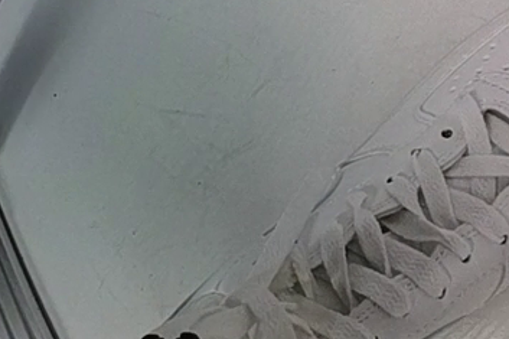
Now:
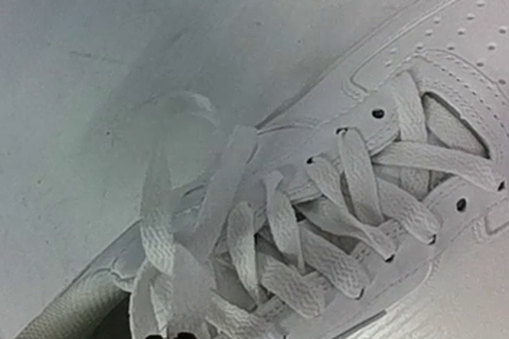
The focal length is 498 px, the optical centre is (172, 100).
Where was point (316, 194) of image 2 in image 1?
[397, 207]
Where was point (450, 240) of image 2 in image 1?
out of view
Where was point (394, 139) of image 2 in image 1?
[462, 153]
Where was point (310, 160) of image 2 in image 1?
[390, 180]
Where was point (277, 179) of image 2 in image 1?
[361, 198]
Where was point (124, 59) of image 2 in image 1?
[211, 113]
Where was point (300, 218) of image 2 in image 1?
[385, 230]
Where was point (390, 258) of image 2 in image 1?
[466, 259]
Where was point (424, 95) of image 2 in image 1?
[486, 113]
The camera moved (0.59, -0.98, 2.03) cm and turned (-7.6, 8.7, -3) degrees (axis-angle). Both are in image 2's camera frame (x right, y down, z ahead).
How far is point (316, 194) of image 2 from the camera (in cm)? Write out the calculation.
Match in image 1: (397, 207)
Lens distortion: too large to triangulate
Depth: about 13.4 cm
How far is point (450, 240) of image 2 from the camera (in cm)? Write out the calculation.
Match in image 1: out of view, so can't triangulate
Depth: about 12.5 cm
